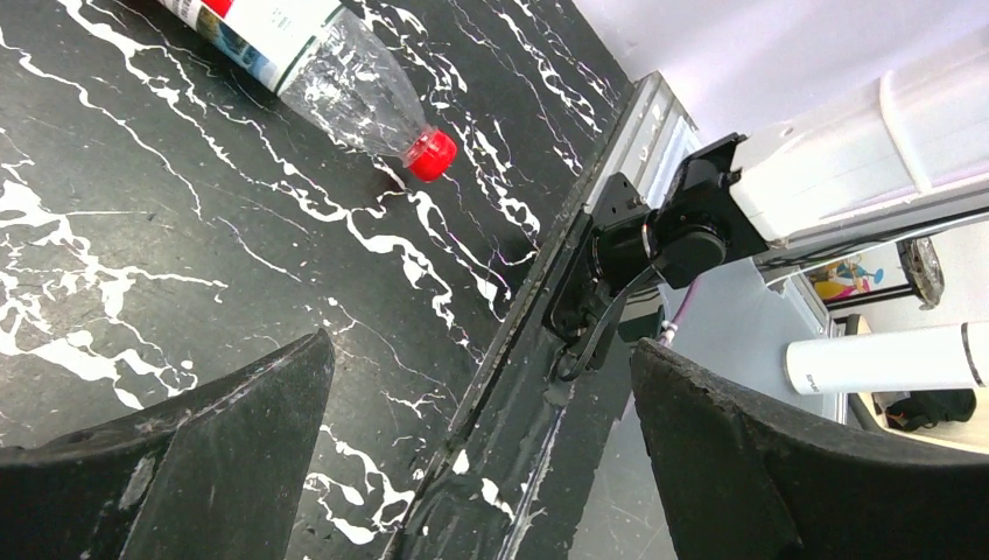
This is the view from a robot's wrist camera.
[request] How far left or right of the fingertips is the bottle at pixel column 303, row 46? Roughly is fine. Don't use digits.
[reply] Nine centimetres left
[request] how far forward along the gripper's axis is the bottle at pixel column 303, row 46 relative to the finger tips
Roughly is fine. Don't use digits.
[reply] Eighteen centimetres
